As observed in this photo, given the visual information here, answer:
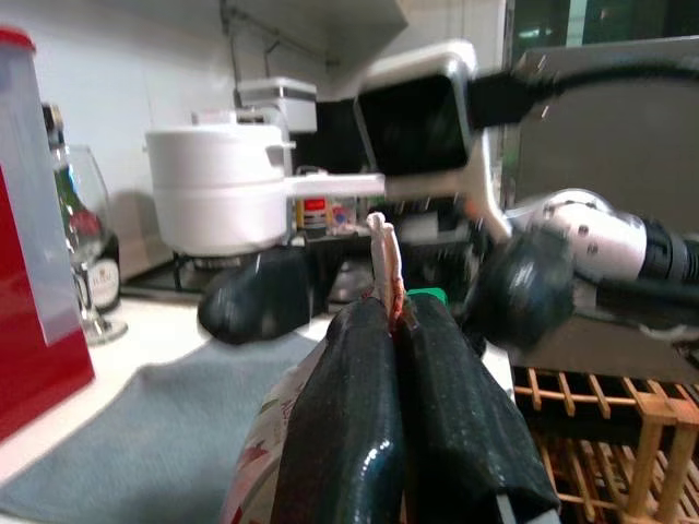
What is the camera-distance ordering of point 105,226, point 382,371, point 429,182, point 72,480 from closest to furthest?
point 382,371, point 429,182, point 72,480, point 105,226

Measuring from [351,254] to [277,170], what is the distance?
0.502 meters

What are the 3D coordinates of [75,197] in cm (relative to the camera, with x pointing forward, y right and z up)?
(49.2, -30.5, 7.8)

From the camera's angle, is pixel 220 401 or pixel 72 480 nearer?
pixel 72 480

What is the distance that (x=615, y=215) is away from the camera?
9.74 inches

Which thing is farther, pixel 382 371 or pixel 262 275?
pixel 262 275

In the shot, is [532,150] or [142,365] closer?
[142,365]

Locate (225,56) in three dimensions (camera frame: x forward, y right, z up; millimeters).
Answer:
(939, -267, 447)

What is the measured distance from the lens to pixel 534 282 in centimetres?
10.1

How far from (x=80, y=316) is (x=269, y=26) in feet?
3.183

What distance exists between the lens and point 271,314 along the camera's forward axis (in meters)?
0.144

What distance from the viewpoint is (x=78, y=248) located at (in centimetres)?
46.8

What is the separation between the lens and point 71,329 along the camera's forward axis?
0.363 meters

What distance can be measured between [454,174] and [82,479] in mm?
286

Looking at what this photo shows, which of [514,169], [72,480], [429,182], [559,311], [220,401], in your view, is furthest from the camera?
[514,169]

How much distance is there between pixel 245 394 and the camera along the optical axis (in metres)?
0.358

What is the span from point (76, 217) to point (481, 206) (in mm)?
469

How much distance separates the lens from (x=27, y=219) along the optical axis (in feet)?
1.048

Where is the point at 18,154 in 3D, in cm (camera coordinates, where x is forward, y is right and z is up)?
(30.8, -23.1, 7.8)

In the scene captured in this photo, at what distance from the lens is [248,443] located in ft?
0.356

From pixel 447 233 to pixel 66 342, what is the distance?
33.3cm

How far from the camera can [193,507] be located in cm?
25.3

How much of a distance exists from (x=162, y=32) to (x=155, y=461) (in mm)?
755
